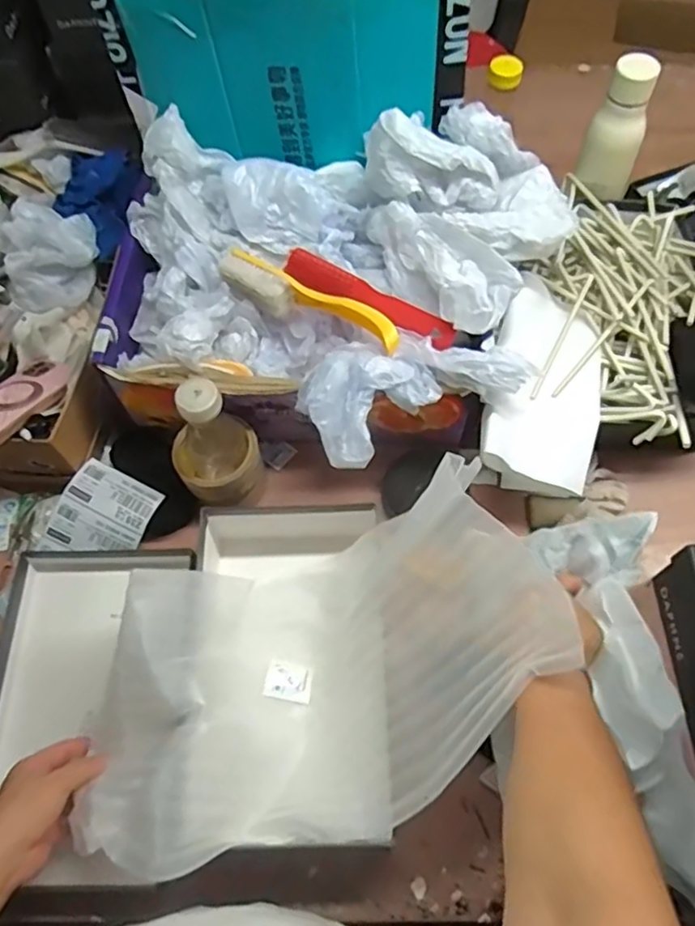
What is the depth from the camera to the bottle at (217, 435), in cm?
65.0
